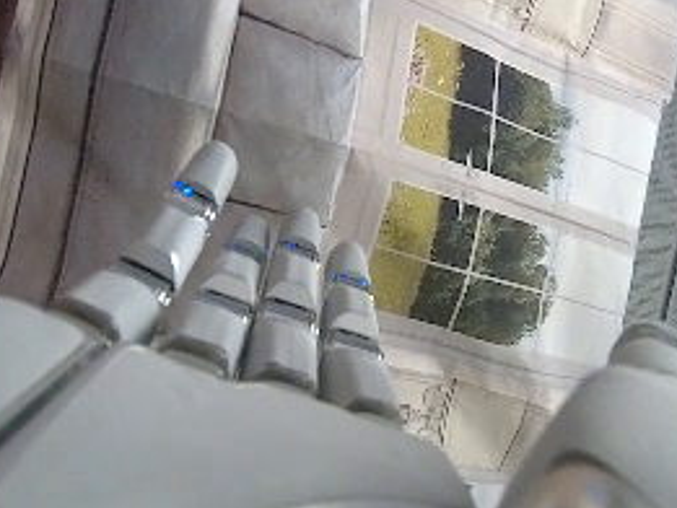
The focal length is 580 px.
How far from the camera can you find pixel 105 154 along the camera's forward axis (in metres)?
0.618

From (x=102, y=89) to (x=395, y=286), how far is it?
0.381m

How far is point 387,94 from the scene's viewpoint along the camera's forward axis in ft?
2.254

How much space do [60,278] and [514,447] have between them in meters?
0.599

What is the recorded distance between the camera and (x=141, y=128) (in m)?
0.620

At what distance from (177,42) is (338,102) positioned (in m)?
0.179

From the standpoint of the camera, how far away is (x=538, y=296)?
75.4 cm

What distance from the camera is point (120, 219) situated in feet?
2.026

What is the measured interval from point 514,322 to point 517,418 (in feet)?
0.427

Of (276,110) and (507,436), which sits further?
(507,436)

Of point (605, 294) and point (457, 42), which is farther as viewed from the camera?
point (605, 294)

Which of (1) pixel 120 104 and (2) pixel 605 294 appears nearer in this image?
(1) pixel 120 104

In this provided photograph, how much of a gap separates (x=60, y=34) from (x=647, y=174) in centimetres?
76.4

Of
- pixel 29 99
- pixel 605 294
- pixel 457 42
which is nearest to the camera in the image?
pixel 29 99

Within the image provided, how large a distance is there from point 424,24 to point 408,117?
4.70 inches

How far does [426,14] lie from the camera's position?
72.2 cm

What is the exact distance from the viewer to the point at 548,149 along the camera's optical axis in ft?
2.491

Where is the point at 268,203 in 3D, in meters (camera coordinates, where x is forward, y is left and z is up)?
(0.671, 0.077, 0.054)

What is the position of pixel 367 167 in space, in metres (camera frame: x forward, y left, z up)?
(0.671, -0.036, 0.094)

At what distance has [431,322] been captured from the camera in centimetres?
73.3

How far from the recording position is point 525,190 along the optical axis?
29.16 inches

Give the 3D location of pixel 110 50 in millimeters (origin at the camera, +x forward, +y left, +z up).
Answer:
(608, 228, 192)

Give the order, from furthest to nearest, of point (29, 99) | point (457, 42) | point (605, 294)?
1. point (605, 294)
2. point (457, 42)
3. point (29, 99)
